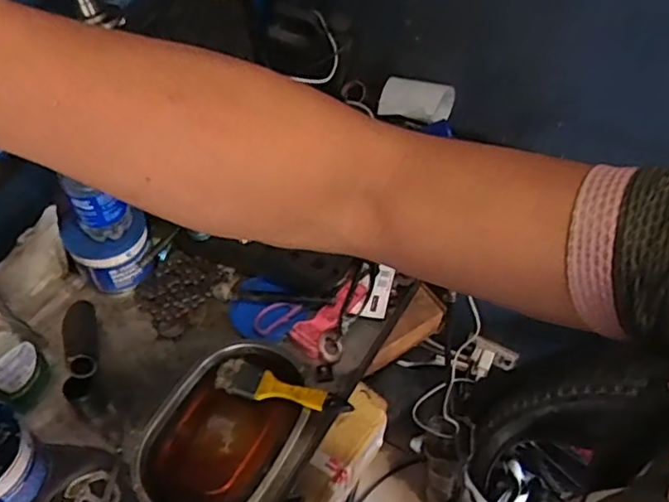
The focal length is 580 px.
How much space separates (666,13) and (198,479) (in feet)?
2.390

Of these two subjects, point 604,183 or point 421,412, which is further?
point 421,412

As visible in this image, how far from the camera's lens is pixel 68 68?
8.18 inches

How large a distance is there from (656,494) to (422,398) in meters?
0.998

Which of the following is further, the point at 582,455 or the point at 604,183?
the point at 582,455

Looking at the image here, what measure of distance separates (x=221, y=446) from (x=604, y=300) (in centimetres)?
50.7

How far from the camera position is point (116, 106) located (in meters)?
0.220

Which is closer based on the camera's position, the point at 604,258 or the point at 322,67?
the point at 604,258

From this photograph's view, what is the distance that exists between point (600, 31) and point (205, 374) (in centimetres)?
61.7

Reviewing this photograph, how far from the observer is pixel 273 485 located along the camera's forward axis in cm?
62.1

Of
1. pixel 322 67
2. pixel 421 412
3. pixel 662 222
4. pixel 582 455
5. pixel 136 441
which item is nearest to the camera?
pixel 662 222

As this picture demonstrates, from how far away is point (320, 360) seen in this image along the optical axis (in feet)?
2.353

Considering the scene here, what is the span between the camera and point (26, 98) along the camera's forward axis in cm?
20.2

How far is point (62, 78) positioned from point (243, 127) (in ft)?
0.237

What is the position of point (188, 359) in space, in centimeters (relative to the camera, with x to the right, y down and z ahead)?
(-18.6, 13.8, 73.9)

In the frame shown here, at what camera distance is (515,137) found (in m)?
0.988

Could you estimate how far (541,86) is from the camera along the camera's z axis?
83.8 centimetres

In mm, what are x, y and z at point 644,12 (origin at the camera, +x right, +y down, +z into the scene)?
(342, -263, 650)

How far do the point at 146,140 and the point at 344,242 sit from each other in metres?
0.117

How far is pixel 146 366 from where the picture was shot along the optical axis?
0.730 m

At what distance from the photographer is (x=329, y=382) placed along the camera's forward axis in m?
0.706

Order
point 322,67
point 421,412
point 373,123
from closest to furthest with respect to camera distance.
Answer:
point 373,123
point 322,67
point 421,412

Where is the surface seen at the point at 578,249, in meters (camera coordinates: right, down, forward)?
(0.103, -0.001, 0.249)
